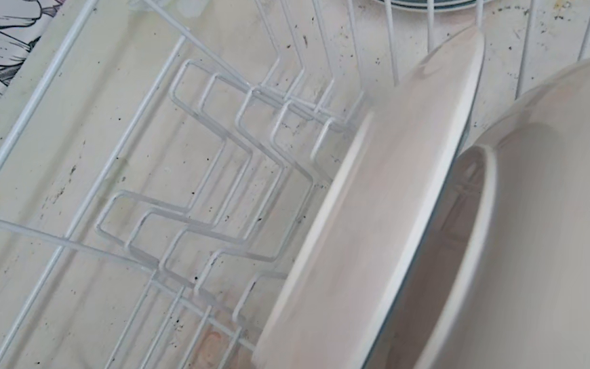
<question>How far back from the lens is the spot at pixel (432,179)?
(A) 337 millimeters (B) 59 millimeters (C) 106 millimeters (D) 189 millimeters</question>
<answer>(C)</answer>
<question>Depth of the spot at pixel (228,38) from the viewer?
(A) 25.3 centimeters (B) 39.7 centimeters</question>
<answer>(B)</answer>
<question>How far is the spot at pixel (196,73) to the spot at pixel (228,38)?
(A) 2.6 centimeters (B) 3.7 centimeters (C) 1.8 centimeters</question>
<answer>(B)</answer>
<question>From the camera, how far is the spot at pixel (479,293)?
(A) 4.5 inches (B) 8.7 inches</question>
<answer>(A)</answer>
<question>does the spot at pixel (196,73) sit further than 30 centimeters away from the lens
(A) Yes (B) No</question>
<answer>(A)</answer>
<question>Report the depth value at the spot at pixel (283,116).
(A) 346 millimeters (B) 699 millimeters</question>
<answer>(A)</answer>
